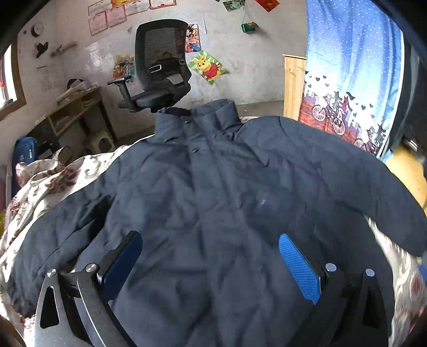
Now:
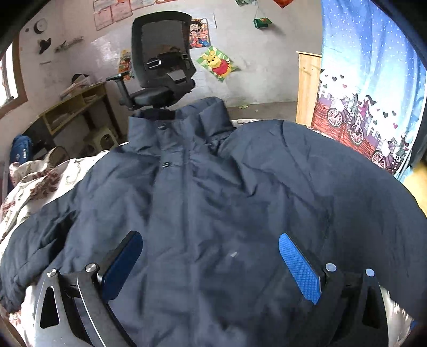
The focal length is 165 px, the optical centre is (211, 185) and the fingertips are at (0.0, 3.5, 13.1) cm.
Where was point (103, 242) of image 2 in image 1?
[155, 211]
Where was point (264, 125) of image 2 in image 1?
[266, 120]
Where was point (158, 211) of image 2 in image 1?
[201, 181]
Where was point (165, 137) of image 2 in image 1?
[190, 130]
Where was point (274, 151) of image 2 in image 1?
[278, 139]
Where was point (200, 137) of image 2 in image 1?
[218, 130]
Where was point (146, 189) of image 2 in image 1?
[185, 167]
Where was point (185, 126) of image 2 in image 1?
[205, 121]
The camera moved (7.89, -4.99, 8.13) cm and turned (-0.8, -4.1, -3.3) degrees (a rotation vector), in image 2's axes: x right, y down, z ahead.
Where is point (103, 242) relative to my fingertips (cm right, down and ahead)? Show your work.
Match in image 1: (155, 211)
Lens distortion: too large to triangulate
Estimated depth ≈ 19.2 cm
Right of the camera ≈ -15.6 cm
Down from the camera ≈ 8.2 cm
From the fingertips = (right, down, depth) - fingertips = (-15.6, 8.2, 19.2) - (0.0, 3.5, 13.1) = (-15.6, 4.7, 6.1) cm
Between the fingers? no
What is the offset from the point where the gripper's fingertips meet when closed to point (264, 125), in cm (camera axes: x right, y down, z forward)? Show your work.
Match in image 1: (266, 120)
Lens distortion: too large to triangulate
Estimated depth ≈ 29.3 cm
Right of the camera ≈ 10.3 cm
Down from the camera ≈ -11.7 cm
From the fingertips = (right, down, depth) - fingertips = (10.3, -11.7, 29.3) - (0.0, 3.5, 13.1) = (10.3, -15.2, 16.2) cm
Between the fingers? no
